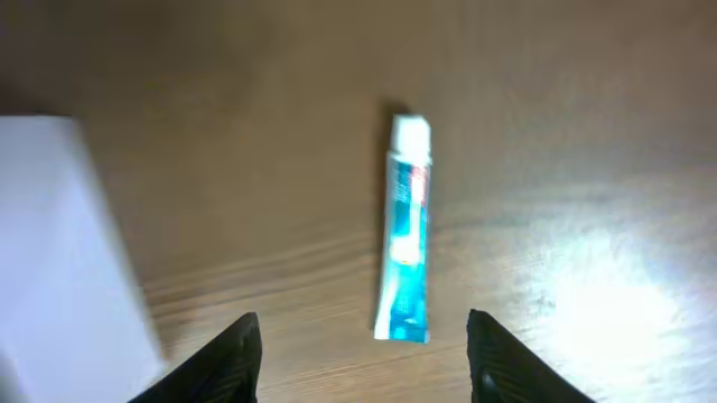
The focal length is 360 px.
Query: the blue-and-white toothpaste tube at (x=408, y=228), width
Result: 25 millimetres
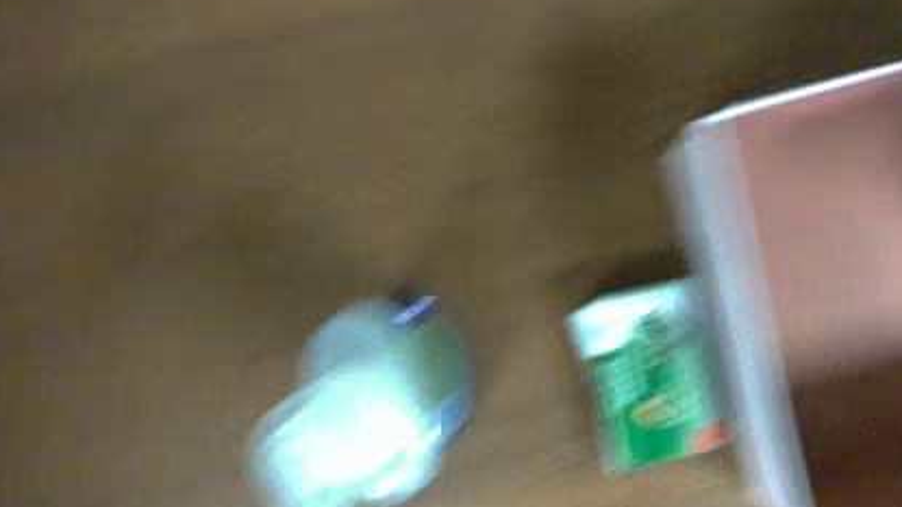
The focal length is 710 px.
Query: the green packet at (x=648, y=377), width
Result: 58 millimetres
